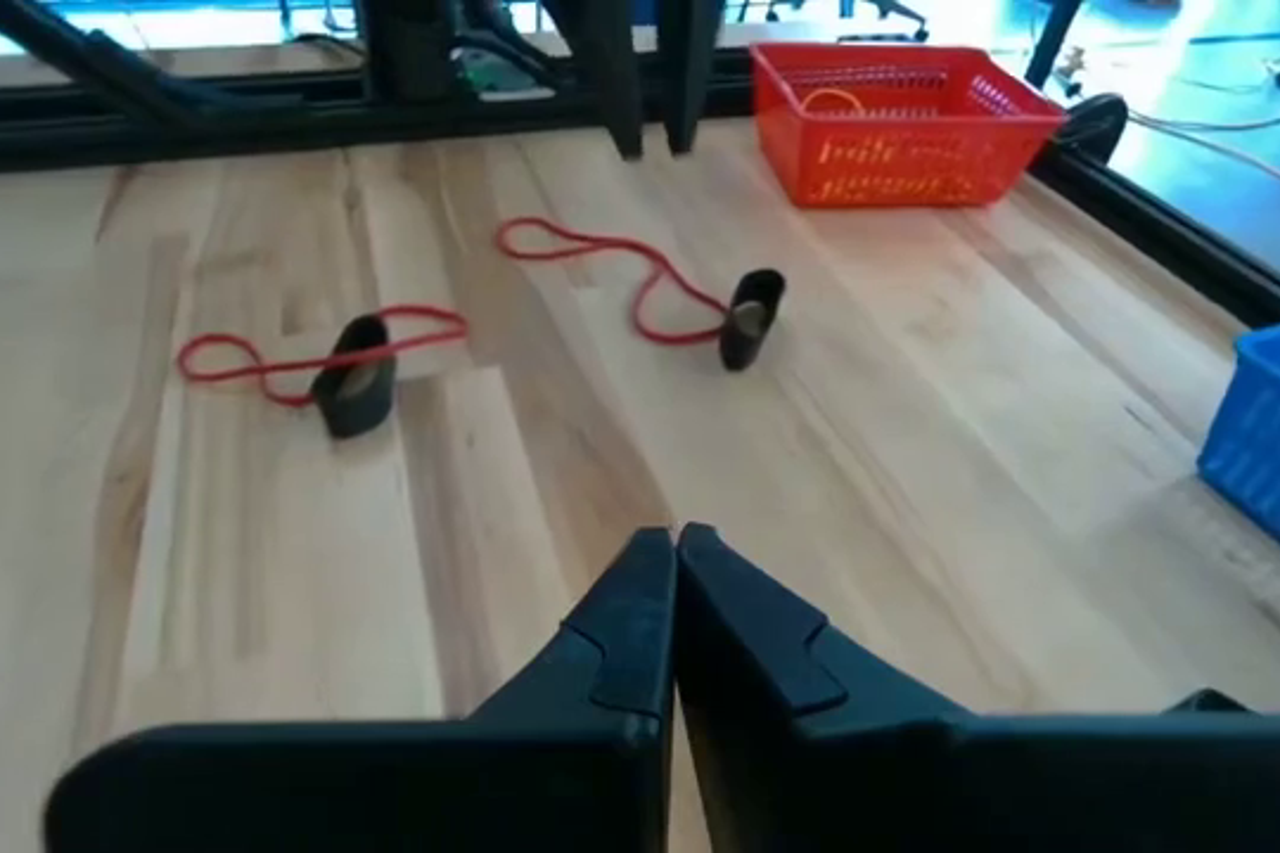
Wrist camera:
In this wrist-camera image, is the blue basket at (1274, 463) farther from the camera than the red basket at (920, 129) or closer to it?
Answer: closer
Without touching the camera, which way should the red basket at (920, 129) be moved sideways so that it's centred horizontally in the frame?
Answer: left
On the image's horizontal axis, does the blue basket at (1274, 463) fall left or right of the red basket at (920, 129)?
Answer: right
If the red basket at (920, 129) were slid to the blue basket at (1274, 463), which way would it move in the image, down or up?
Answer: down
